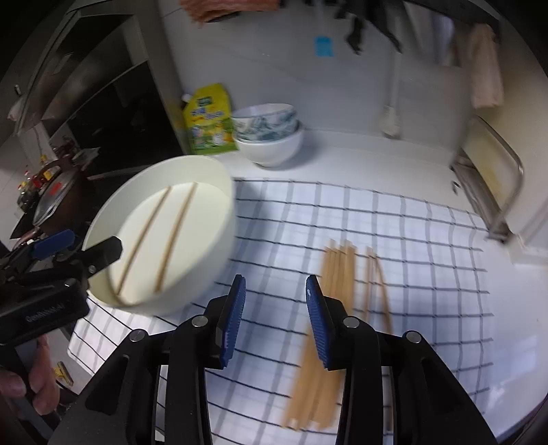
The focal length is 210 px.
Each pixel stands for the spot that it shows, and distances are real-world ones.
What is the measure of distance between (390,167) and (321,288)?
307mm

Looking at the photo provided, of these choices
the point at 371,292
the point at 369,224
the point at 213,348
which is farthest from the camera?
the point at 369,224

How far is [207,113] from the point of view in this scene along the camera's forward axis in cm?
42.4

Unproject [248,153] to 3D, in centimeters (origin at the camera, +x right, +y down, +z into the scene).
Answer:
(-5.0, -14.9, 37.2)

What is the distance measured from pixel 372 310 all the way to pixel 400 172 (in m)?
0.300

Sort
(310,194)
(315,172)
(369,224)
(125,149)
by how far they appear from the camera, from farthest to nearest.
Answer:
(125,149) > (315,172) > (310,194) > (369,224)

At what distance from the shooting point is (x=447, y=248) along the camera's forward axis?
249mm

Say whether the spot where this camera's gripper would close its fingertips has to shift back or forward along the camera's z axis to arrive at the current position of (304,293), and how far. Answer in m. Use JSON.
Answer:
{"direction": "forward", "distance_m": 0.124}

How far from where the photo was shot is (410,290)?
0.229 m

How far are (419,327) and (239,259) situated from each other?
0.858 feet

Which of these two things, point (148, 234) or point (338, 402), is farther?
point (148, 234)

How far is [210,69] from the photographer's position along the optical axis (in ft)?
1.140

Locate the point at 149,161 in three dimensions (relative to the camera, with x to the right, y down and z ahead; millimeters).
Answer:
(-360, -208, 502)

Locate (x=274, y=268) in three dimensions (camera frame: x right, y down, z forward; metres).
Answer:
(0.000, 0.047, 0.278)

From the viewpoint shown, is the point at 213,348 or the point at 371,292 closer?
the point at 213,348

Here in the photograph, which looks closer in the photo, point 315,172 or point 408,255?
point 408,255

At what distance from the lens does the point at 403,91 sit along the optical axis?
289mm

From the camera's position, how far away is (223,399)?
180mm

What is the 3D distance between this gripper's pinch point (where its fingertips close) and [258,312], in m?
0.132

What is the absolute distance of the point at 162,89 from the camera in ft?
1.096

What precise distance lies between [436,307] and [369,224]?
0.161 m

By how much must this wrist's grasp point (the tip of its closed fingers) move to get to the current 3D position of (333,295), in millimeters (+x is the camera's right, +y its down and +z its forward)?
(70, 38, 112)

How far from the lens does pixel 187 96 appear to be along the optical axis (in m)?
0.398

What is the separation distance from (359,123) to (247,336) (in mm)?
446

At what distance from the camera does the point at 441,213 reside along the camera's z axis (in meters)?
0.257

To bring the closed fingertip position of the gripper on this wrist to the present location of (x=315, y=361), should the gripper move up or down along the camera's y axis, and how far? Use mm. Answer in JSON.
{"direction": "down", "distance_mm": 106}

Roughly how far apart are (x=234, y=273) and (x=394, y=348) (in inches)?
9.50
